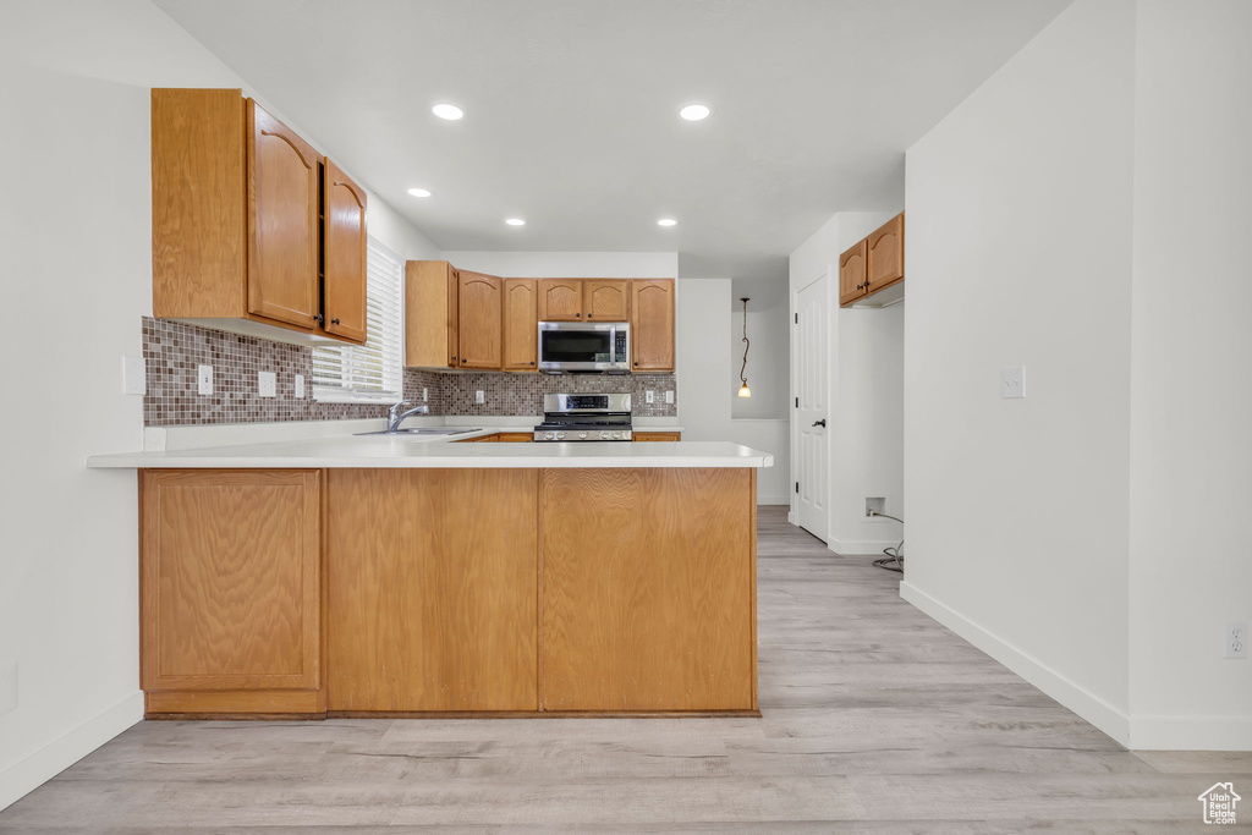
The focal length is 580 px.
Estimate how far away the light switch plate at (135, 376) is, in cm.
188.5
